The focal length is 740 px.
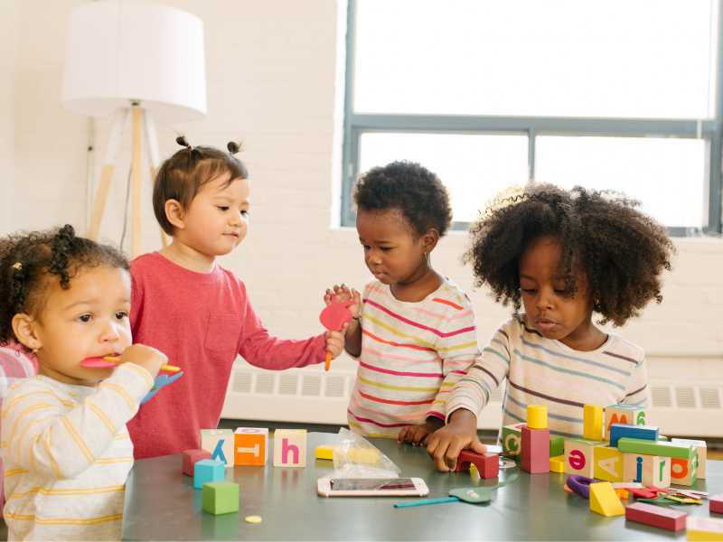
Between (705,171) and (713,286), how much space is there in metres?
0.58

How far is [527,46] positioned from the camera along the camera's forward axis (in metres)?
3.40

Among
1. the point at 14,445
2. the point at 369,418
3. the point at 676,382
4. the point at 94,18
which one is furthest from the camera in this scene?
the point at 676,382

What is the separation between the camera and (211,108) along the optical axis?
10.7 ft

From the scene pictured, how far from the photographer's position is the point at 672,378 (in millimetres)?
3143

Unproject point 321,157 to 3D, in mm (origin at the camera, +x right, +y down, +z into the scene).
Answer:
(-177, -498, 3260)

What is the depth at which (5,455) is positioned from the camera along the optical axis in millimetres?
1041

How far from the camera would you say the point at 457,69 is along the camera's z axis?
342cm

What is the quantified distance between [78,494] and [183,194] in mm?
777

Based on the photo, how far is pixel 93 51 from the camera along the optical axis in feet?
8.56

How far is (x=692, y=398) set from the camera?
10.1 feet

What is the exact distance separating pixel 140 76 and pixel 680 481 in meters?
2.18

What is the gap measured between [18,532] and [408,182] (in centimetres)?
106

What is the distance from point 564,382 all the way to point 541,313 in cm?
15

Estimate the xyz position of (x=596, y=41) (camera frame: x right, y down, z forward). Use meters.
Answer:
(1.07, -1.05, 3.39)

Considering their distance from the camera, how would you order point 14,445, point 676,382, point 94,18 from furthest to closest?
1. point 676,382
2. point 94,18
3. point 14,445

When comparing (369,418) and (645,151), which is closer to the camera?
(369,418)

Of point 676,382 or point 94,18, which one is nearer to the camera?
point 94,18

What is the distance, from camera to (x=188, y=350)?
1638mm

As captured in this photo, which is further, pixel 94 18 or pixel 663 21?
pixel 663 21

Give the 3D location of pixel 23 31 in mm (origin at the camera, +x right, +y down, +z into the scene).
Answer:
(-1500, -1066, 3297)

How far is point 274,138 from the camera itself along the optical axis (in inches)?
128

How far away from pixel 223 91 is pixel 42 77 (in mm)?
814
